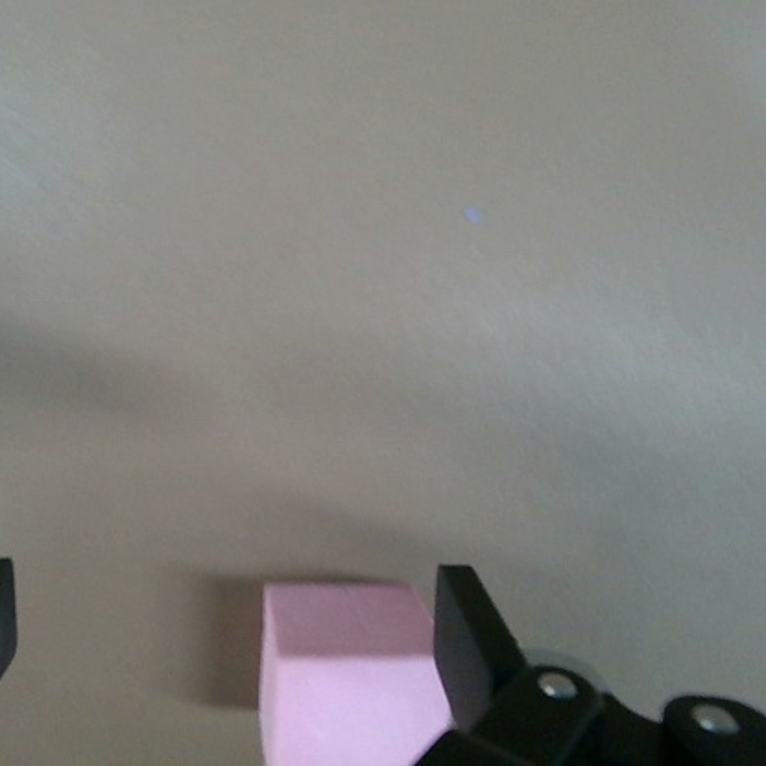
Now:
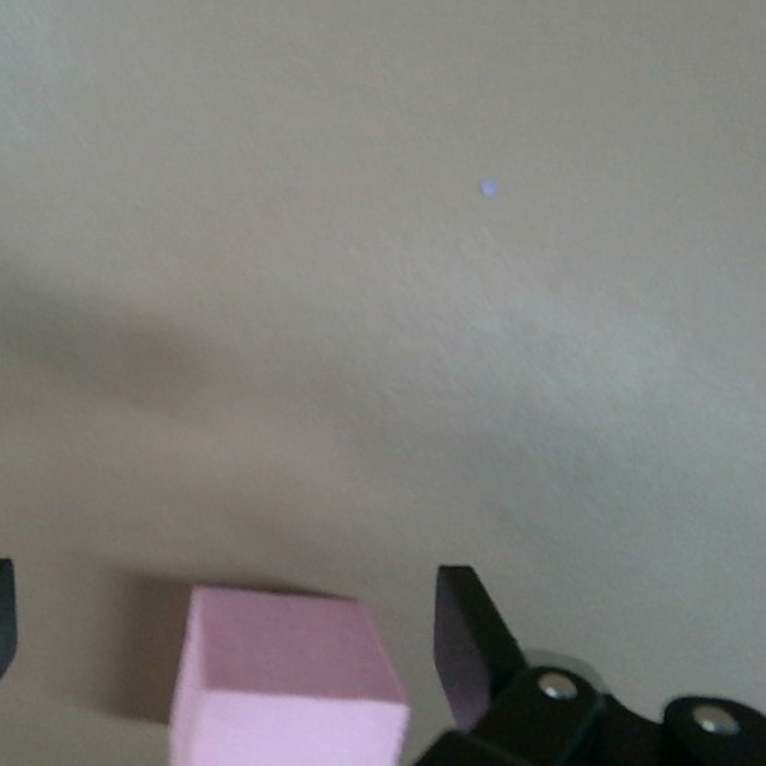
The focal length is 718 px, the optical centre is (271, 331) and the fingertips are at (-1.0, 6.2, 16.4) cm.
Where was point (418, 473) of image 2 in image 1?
[447, 466]
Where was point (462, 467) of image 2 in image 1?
[486, 457]
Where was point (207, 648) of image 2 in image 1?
[280, 629]
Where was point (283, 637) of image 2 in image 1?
[345, 617]
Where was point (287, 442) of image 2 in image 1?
[324, 448]
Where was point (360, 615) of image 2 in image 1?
[411, 595]
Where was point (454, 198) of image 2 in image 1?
[444, 226]
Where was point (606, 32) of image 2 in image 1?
[561, 69]
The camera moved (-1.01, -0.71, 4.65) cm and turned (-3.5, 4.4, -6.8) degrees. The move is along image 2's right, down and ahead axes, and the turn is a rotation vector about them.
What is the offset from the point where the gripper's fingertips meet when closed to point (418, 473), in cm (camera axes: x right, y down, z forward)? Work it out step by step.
In image 1: (447, 466)
Lens distortion: small
With the camera's turn undone = (447, 466) rotated by (3.5, -4.4, 6.8) degrees = (374, 436)
Parallax in x = 374 - 418 = -44 px
Pixels from centre = 374 - 271 = 103 px
Depth = (focal length * move right - pixels from centre * move ahead) / parallax = (718 * (-1.01) - 103 * 4.65) / (-44) = (-725.18 - 478.95) / (-44) = -1204.13 / (-44) = 27.4 cm
Right of the camera = (x - centre x) * depth / focal length = (418 - 271) * 27.4 / 718 = 5.6 cm
Down from the camera = (y - centre y) * depth / focal length = (473 - 331) * 27.4 / 718 = 5.4 cm
Offset = (right, down, depth) - fingertips = (5.6, 5.4, 27.4) - (-1.0, 6.2, 16.4) = (6.6, -0.8, 11.0) cm
Between the fingers? no
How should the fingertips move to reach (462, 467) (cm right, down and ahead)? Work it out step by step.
In image 1: (486, 457)
Lens distortion: small
With the camera's turn undone = (486, 457) rotated by (3.5, -4.4, 6.8) degrees = (412, 431)
Parallax in x = 412 - 462 = -50 px
Pixels from centre = 412 - 271 = 141 px
Depth = (focal length * move right - pixels from centre * move ahead) / parallax = (718 * (-1.01) - 141 * 4.65) / (-50) = (-725.18 - 655.65) / (-50) = -1380.83 / (-50) = 27.6 cm
Right of the camera = (x - centre x) * depth / focal length = (462 - 271) * 27.6 / 718 = 7.3 cm
Down from the camera = (y - centre y) * depth / focal length = (467 - 331) * 27.6 / 718 = 5.2 cm
Offset = (right, down, depth) - fingertips = (7.3, 5.2, 27.6) - (-1.0, 6.2, 16.4) = (8.3, -1.0, 11.2) cm
Between the fingers? no
